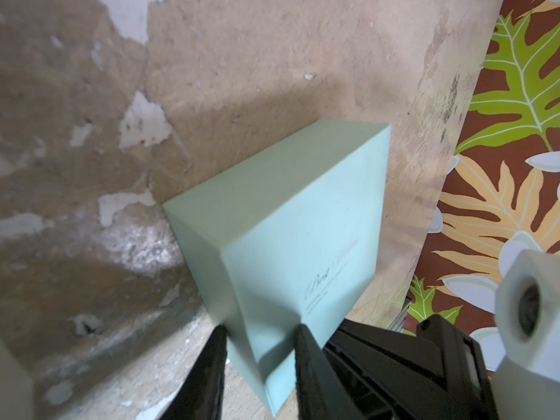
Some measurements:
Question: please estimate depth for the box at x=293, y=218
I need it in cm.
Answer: 7

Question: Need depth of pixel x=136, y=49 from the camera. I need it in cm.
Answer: 6

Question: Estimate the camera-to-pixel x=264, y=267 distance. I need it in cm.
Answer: 7

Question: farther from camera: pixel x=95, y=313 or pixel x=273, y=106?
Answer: pixel x=273, y=106

